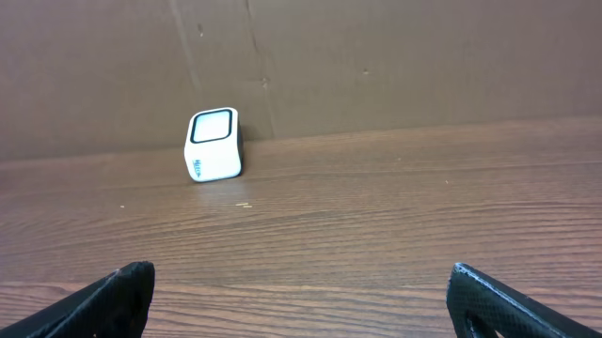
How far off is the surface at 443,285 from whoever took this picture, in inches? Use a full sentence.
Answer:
The surface at 443,285 has a depth from the camera of 11.0 inches.
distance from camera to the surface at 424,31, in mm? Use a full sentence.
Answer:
The estimated depth of the surface at 424,31 from the camera is 515 millimetres.
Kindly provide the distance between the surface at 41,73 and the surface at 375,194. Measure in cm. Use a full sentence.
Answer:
The surface at 41,73 and the surface at 375,194 sit about 74.7 centimetres from each other.
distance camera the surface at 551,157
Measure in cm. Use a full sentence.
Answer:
The distance from the camera to the surface at 551,157 is 43.8 centimetres.
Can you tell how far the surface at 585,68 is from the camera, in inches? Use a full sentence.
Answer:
The distance between the lens and the surface at 585,68 is 19.9 inches.
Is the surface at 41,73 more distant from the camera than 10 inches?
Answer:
Yes
